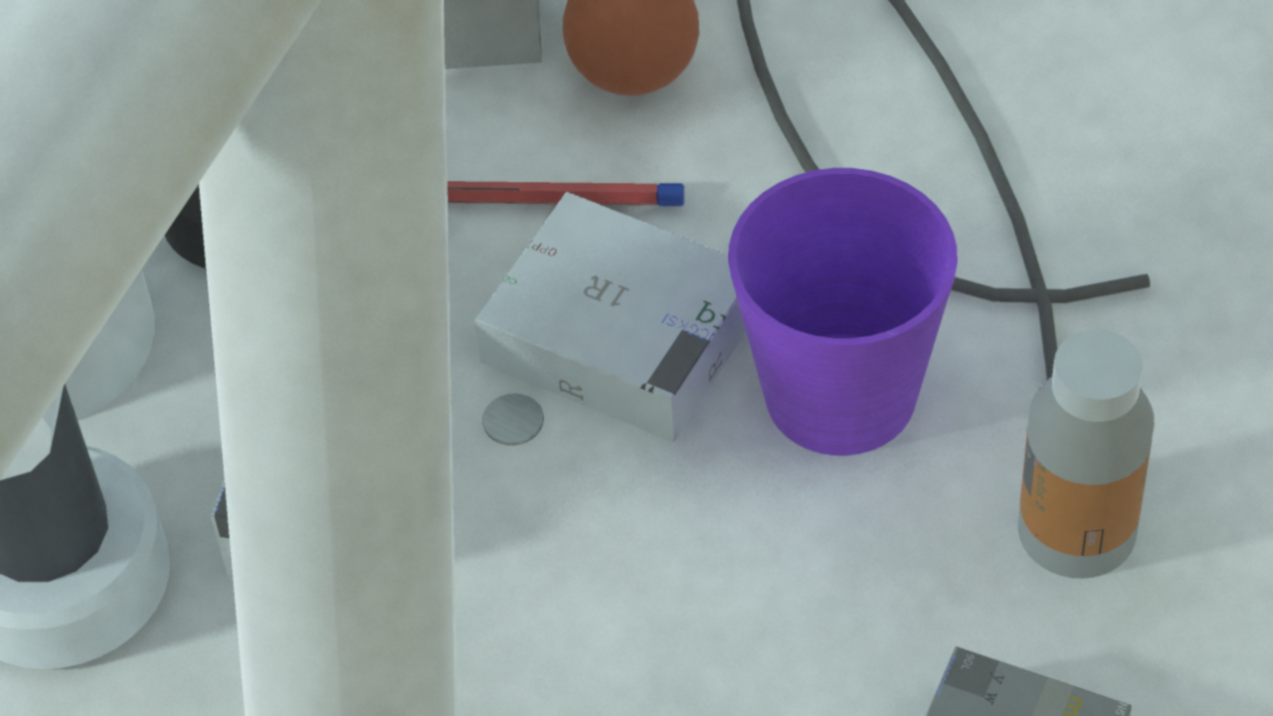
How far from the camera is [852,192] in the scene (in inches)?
42.98

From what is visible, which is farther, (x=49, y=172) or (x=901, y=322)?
(x=901, y=322)

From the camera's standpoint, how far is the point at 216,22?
632 millimetres

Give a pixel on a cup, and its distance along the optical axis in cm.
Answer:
(841, 285), 112.5 cm

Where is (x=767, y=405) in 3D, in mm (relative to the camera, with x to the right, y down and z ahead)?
(50, 18, 1119)

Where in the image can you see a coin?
(513, 419)

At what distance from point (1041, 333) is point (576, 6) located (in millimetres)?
233

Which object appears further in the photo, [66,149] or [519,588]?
[519,588]

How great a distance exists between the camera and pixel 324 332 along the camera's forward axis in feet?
2.380

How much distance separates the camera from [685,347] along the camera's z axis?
1.112 m

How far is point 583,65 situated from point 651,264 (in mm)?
109

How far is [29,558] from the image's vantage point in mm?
1041

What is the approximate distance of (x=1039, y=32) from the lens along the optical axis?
48.81 inches

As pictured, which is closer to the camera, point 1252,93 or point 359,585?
point 359,585

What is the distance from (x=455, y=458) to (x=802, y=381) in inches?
5.60

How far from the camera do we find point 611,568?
108.7 cm

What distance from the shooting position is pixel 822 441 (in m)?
1.104

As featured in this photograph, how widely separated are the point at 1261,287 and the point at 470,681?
349 millimetres

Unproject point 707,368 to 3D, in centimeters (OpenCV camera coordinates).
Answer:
(2.7, 0.4, 112.3)
